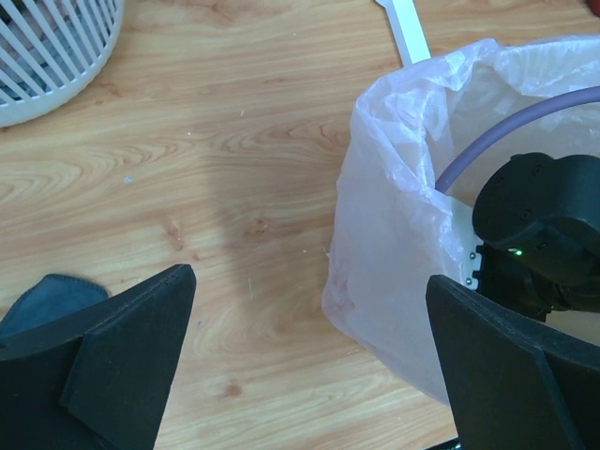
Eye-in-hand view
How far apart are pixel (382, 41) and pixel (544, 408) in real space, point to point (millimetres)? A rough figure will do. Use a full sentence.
The distance of pixel (382, 41) from pixel (544, 408) is about 519 mm.

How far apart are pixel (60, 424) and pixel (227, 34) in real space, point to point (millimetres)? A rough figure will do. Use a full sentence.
Measured in 3D, the distance from pixel (60, 424) to pixel (227, 34) is 493 mm.

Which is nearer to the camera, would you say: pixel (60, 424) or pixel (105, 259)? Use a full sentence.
Of pixel (60, 424) and pixel (105, 259), the one in front from the camera's view is pixel (60, 424).

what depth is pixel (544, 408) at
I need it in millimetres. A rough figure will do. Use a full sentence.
The photo places pixel (544, 408) at a depth of 73 mm.

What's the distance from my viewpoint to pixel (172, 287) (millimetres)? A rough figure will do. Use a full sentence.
The depth of pixel (172, 287) is 129 mm.

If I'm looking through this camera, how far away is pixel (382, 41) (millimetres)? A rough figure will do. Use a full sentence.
From the viewpoint of this photo, pixel (382, 41) is 514 mm away.

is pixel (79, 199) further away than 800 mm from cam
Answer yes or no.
No

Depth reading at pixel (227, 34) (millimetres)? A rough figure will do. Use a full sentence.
From where the picture was taken, pixel (227, 34) is about 487 mm away.

